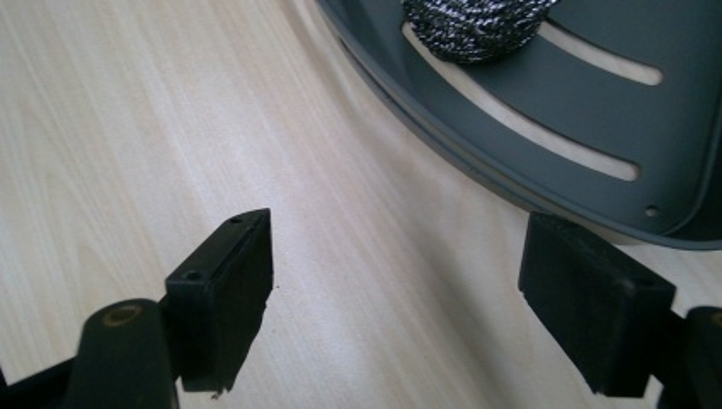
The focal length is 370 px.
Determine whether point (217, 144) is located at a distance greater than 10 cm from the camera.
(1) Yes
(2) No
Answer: 1
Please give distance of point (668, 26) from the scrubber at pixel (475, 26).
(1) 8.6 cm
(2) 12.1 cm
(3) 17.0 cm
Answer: 1
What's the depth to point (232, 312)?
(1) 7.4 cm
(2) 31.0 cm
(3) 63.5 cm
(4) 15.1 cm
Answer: 1
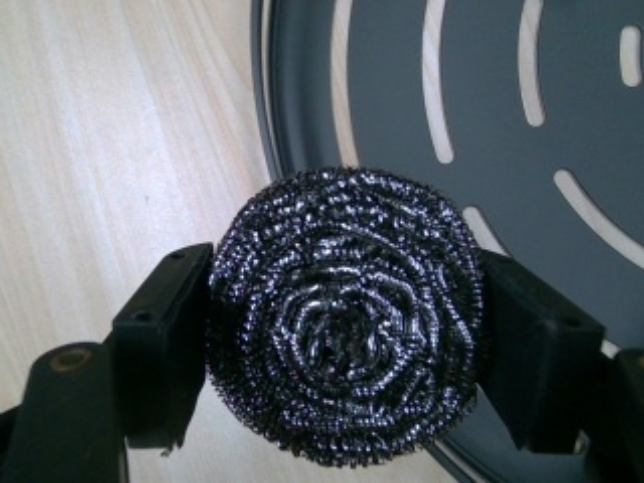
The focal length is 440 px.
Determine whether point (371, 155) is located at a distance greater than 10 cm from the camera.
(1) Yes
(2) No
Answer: 1
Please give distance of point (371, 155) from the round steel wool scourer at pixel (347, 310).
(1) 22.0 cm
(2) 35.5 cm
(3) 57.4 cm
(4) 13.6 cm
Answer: 4
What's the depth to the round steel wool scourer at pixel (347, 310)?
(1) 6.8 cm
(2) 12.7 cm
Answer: 1
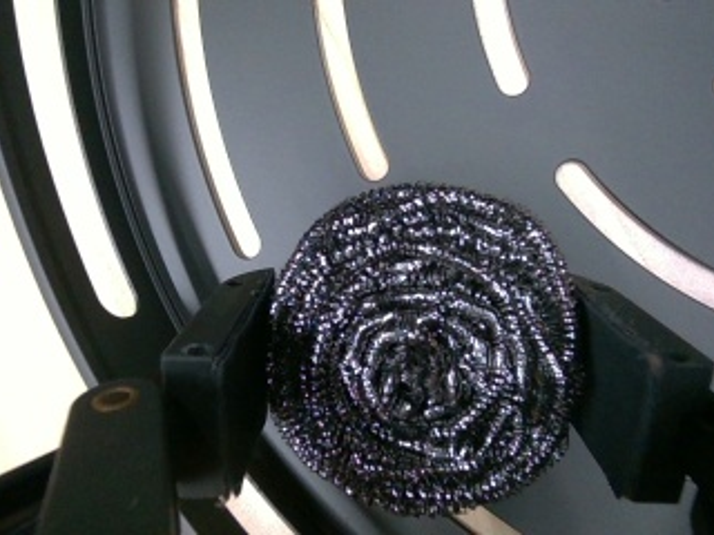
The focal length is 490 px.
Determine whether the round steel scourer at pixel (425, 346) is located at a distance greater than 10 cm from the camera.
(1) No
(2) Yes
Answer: 1
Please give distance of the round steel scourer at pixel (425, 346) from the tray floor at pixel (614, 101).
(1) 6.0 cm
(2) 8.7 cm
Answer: 2
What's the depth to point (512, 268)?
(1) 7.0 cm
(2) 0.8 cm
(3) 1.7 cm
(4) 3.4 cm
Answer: 1
